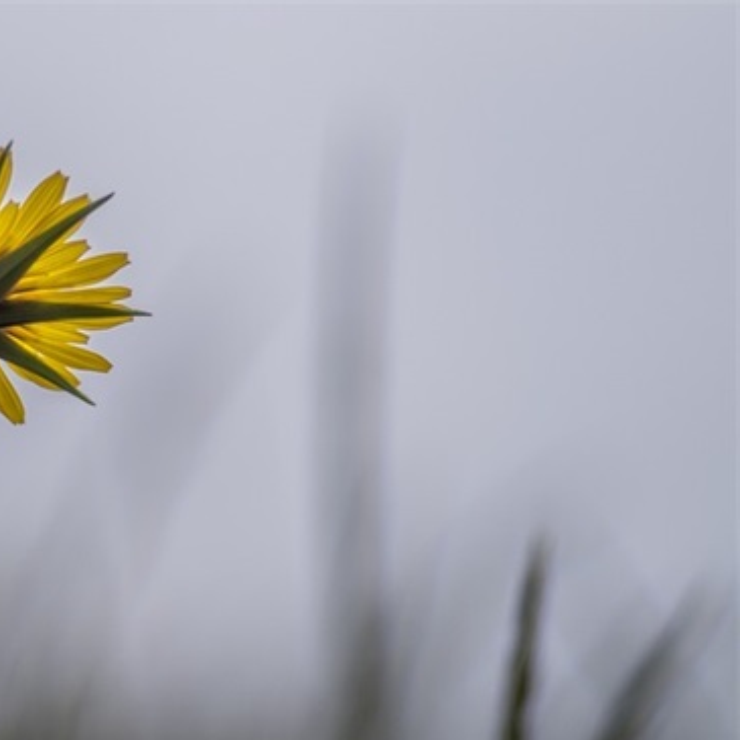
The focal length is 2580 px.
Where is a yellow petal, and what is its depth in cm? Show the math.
Location: (76, 294)
Edges: (11, 294), (130, 294)
Apparent span = 130 - 11 = 119 px
True span ~ 1.5 cm
Depth = focal length * true span / apparent span = 2580 * 1.5 / 119 = 32.5 cm
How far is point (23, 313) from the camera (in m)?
0.33
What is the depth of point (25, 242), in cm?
31.5
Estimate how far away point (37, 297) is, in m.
0.32
